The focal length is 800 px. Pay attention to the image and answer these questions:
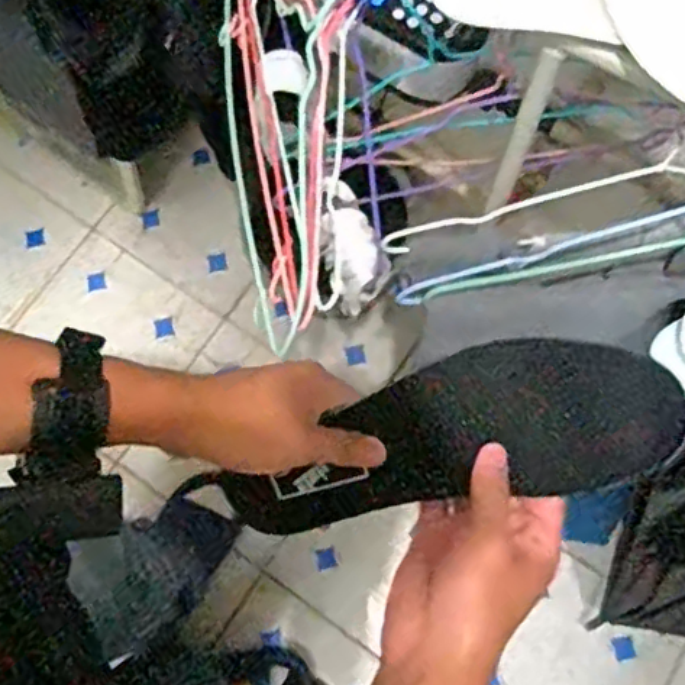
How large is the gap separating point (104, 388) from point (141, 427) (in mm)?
37

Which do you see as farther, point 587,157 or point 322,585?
point 322,585

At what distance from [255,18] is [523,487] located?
53.8 centimetres

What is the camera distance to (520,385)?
1.488 ft

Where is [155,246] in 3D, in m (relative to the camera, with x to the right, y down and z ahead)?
(-0.328, -0.169, 1.399)

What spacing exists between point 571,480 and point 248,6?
574 mm

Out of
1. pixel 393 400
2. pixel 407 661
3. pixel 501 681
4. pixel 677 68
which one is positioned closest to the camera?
pixel 407 661

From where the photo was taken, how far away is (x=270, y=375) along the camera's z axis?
0.457m

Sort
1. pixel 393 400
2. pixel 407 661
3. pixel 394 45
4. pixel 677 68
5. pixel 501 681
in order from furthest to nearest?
pixel 501 681 > pixel 394 45 > pixel 677 68 > pixel 393 400 > pixel 407 661

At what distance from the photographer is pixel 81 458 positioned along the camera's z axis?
405mm

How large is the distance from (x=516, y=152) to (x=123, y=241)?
2.959 ft

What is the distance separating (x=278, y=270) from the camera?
0.657 metres

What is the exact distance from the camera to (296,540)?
1293 mm

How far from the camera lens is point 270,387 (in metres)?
0.455

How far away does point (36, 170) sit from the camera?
55.90 inches

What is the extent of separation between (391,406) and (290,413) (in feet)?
0.191

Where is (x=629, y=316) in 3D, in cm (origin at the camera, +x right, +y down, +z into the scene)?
(25.1, -2.4, 71.0)

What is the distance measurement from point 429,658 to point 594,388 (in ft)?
0.536

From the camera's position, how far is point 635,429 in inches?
16.99

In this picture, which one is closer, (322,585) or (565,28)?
(565,28)

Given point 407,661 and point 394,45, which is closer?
point 407,661

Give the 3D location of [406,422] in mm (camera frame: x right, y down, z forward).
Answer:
(36, 45, 466)

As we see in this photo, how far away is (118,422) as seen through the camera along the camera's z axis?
424mm
